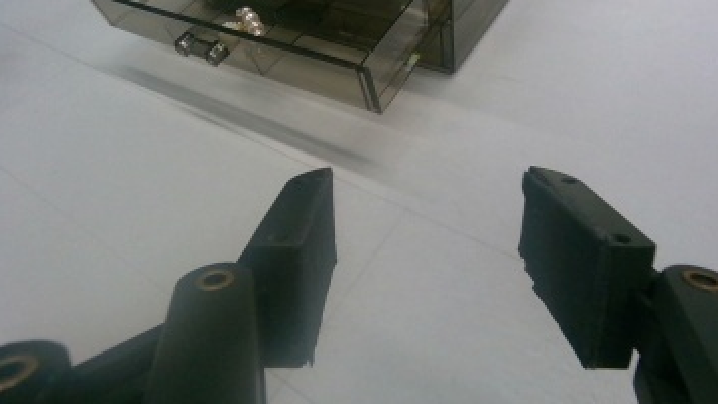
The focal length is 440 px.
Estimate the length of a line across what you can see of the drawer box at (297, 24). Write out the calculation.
Real span ≈ 24.8 cm
Endpoints: (113, 24), (487, 24)
Span in the image = 487 − 113 = 374 px
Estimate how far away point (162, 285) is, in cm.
20.6
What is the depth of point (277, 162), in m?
0.25
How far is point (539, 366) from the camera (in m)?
0.16
